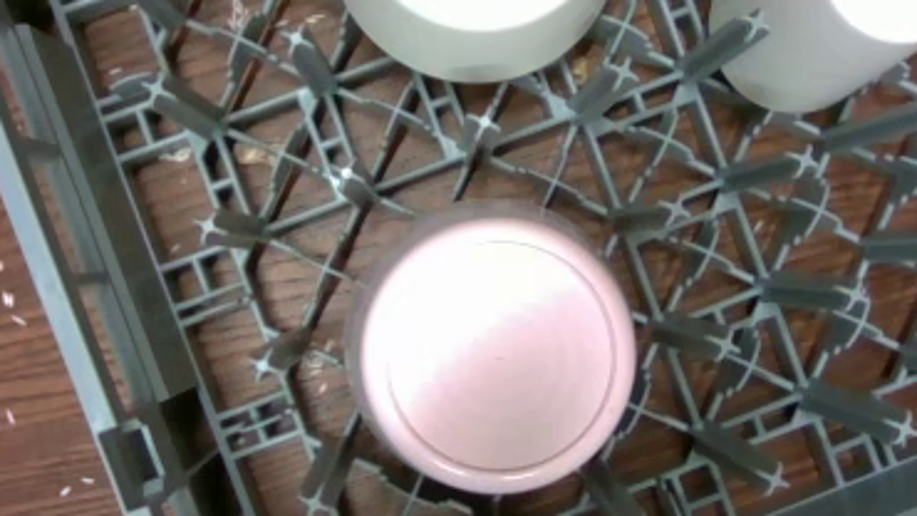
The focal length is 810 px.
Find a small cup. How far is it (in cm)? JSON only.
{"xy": [489, 343], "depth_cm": 28.3}
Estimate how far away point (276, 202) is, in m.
0.367
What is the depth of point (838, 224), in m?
0.369
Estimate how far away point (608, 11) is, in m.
0.365
